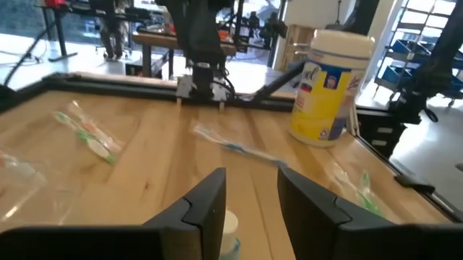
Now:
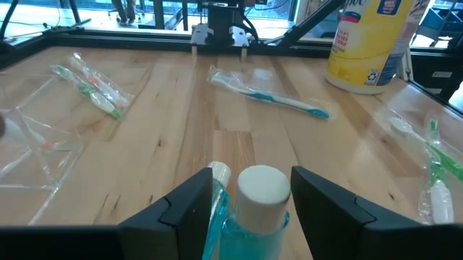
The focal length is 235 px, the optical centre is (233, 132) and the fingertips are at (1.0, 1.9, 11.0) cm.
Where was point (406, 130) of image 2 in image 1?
[345, 180]
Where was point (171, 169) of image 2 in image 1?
[155, 209]
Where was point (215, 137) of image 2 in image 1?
[193, 182]
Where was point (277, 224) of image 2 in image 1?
[230, 248]
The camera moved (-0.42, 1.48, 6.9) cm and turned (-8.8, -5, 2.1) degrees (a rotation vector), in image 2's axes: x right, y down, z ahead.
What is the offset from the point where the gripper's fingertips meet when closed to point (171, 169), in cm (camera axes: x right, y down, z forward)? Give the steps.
Same point in image 1: (155, 209)
Lens distortion: small
With the camera's turn undone = (155, 209) rotated by (8.8, 5, -2.1) degrees = (182, 172)
Disparity in x = 182 - 171 = 11 px
Pixels from centre = 182 - 233 = -51 px
Depth = (focal length * move right - pixels from centre * move ahead) / disparity = (235 * (-0.42) - (-51) * 6.9) / 11 = (-98.7 - (-351.9)) / 11 = 253.2 / 11 = 23.0 cm
Right of the camera = (x - centre x) * depth / focal length = (171 - 233) * 23.0 / 235 = -6.1 cm
Down from the camera = (y - centre y) * depth / focal length = (169 - 132) * 23.0 / 235 = 3.6 cm
Offset = (right, down, depth) - fingertips = (-6.1, 3.6, 23.0) - (1.0, 1.9, 11.0) = (-7.1, 1.7, 12.0) cm
Between the fingers? no
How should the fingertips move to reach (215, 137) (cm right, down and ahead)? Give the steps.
Same point in image 1: (193, 182)
Lens distortion: small
With the camera's turn undone = (193, 182) rotated by (8.8, 5, -2.1) degrees = (216, 146)
Disparity in y = 146 - 137 = 9 px, too small to triangulate
Estimated depth ~ 26.8 cm
Right of the camera = (x - centre x) * depth / focal length = (215 - 233) * 26.8 / 235 = -2.1 cm
Down from the camera = (y - centre y) * depth / focal length = (137 - 132) * 26.8 / 235 = 0.6 cm
Offset = (right, down, depth) - fingertips = (-2.1, 0.6, 26.8) - (1.0, 1.9, 11.0) = (-3.1, -1.3, 15.8) cm
Between the fingers? no
